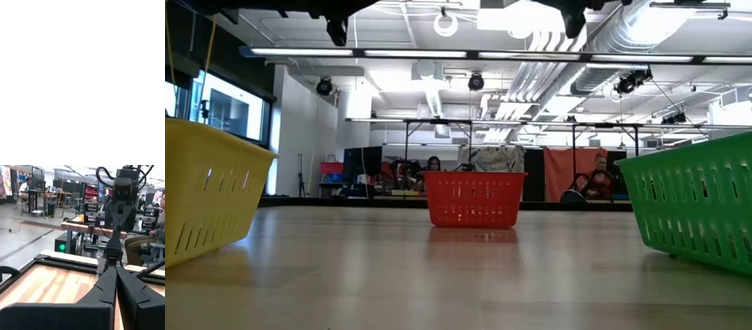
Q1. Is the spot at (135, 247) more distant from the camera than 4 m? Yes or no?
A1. no

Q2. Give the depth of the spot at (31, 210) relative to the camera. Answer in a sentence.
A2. It's 5.97 m away.

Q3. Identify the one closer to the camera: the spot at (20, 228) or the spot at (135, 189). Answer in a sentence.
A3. The spot at (135, 189) is closer.

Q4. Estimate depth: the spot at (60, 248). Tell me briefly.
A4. Somewhere near 2.33 m.

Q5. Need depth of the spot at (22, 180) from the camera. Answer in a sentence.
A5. I'd estimate 5.77 m.

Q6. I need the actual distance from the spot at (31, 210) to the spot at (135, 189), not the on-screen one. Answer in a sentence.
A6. They're about 6.12 m apart.

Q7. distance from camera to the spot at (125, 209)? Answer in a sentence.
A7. It's roughly 0.35 m from the lens.

